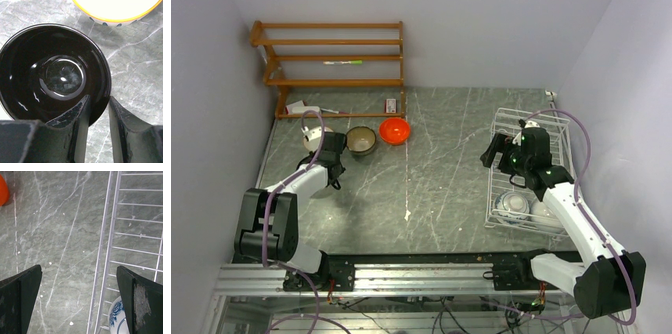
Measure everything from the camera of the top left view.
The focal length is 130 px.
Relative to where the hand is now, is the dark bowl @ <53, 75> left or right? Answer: Left
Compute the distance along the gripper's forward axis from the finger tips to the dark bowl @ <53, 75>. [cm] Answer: 3.4 cm
